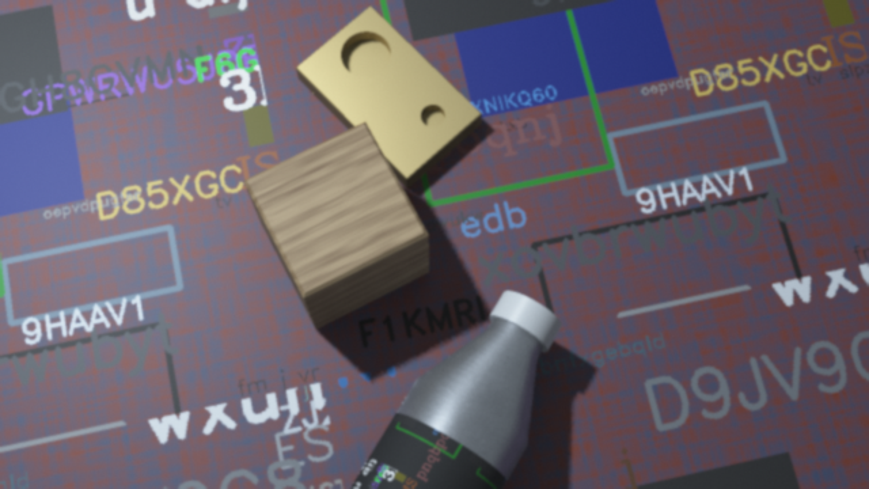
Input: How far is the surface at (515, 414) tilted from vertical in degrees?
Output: 41
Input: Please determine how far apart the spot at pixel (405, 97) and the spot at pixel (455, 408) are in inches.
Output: 6.6
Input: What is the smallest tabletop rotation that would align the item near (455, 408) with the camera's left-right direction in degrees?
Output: 59
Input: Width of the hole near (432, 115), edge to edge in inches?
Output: 0.5
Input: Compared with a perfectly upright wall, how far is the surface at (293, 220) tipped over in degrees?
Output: 90
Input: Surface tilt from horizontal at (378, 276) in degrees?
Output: 90
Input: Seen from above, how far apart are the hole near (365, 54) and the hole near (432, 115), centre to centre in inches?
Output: 1.8
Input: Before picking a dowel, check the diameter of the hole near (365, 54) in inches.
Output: 1.0
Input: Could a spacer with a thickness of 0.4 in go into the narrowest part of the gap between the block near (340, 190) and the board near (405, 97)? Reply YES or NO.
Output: NO
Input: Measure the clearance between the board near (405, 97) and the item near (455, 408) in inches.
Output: 3.0
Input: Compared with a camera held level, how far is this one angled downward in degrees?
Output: 73
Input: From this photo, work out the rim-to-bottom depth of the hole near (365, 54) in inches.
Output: 0.3
